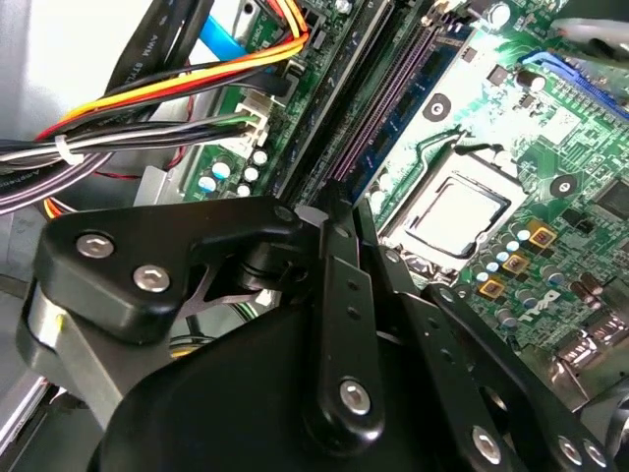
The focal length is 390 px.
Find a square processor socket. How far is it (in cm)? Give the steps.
Pixel: (464, 201)
Endpoints: (416, 254), (492, 164)
Size in the image = √((492 − 416)² + (254 − 164)²) = 118 px
Physical size ≈ 5.5 cm
Distance from the camera = focal length × physical size / size in the image = 390 × 5.5 / 118 = 18.2 cm
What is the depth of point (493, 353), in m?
0.103
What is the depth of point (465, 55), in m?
0.151
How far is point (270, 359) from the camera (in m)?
0.074
